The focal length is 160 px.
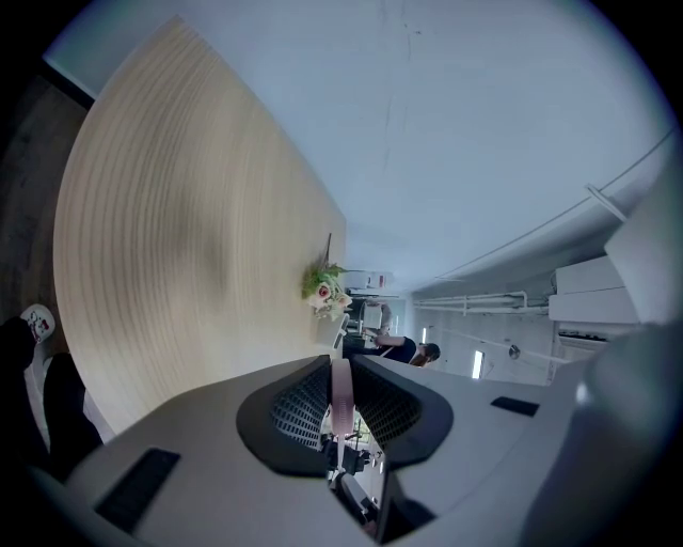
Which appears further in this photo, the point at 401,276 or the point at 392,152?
the point at 401,276

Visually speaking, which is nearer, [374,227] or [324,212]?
[324,212]

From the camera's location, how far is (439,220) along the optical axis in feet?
3.08

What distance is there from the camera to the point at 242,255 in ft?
0.65

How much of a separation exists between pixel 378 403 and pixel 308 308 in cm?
38.8

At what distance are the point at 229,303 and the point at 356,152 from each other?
63.6 cm

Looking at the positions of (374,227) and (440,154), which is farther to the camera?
(374,227)

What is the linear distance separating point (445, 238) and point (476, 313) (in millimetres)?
3579

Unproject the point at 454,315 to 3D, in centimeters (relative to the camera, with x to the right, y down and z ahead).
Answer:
(342.7, 121.2, 421.5)

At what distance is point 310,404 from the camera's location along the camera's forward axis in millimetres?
75

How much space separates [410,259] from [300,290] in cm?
174.6

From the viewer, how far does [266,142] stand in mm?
203

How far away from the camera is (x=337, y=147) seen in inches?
19.81

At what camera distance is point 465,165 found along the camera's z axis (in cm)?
47.6

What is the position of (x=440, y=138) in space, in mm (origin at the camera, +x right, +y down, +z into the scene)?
(341, -470, 399)

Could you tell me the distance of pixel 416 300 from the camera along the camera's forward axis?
4955 millimetres

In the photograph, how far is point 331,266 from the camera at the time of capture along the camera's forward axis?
0.49m

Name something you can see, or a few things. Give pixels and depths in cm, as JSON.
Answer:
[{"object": "case", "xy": [339, 393], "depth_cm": 8.7}]
